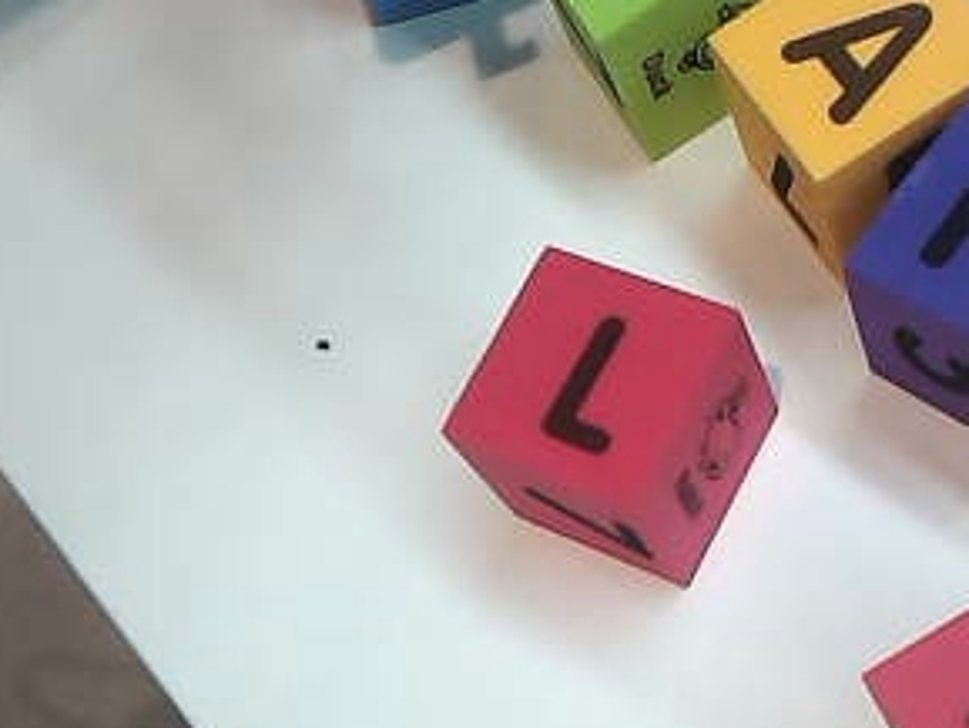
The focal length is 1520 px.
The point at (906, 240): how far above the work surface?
About 5.0 cm
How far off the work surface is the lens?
About 33.2 cm
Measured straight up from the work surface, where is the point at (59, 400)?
About 0.0 cm
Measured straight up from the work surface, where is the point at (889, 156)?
About 4.3 cm
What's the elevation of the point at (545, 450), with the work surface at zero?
About 5.1 cm
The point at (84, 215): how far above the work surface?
About 0.0 cm
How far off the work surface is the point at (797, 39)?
About 5.0 cm
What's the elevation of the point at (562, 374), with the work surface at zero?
About 5.1 cm
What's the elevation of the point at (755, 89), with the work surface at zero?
About 5.0 cm
